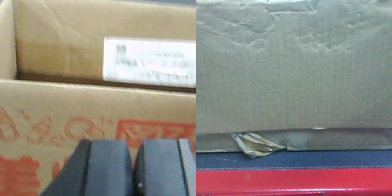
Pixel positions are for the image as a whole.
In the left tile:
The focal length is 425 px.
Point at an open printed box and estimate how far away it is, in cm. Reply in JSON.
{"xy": [33, 144], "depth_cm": 27.1}
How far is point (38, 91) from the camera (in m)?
0.255
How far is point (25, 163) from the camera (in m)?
0.278
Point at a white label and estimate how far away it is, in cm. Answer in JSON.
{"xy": [154, 61], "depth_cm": 40.3}
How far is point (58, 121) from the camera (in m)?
0.265
